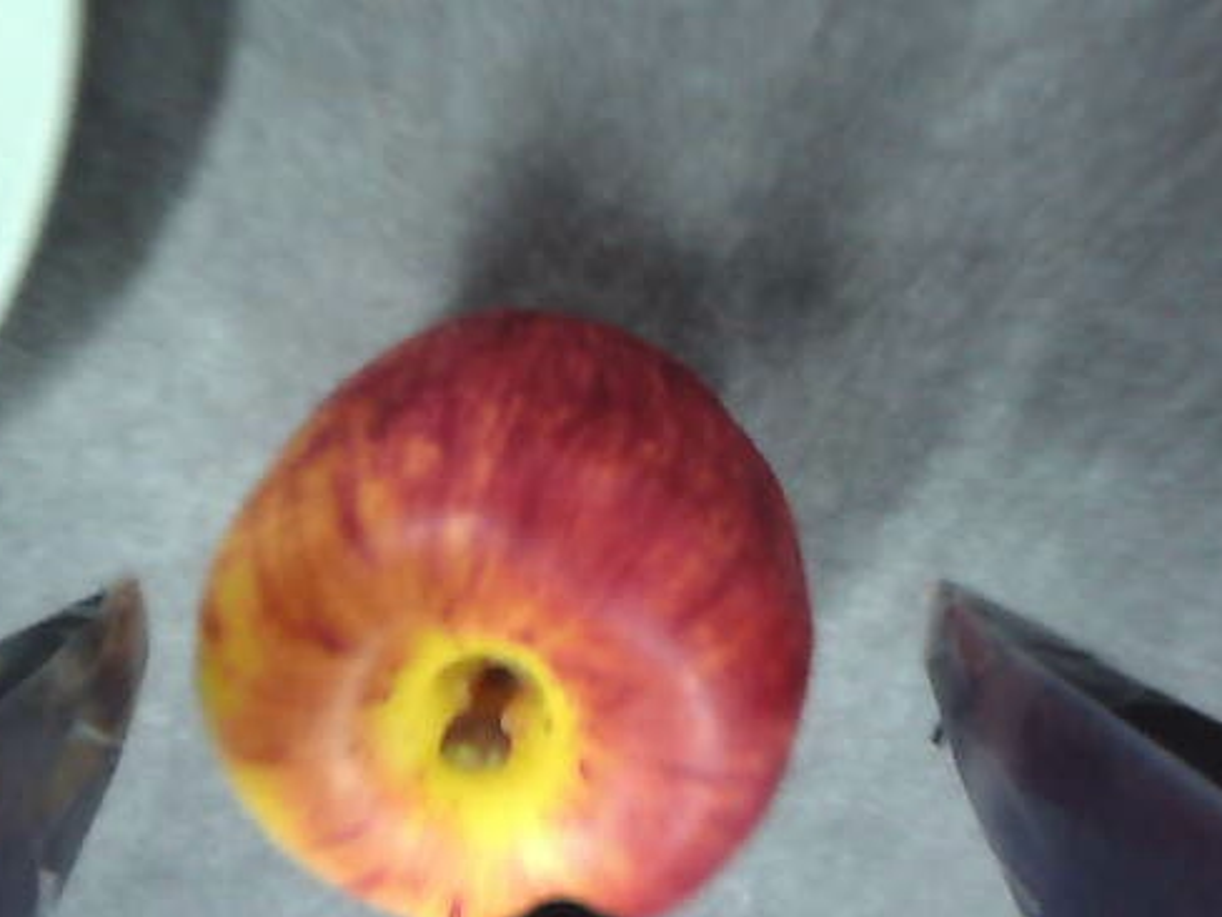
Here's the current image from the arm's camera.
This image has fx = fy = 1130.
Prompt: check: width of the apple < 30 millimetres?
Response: no

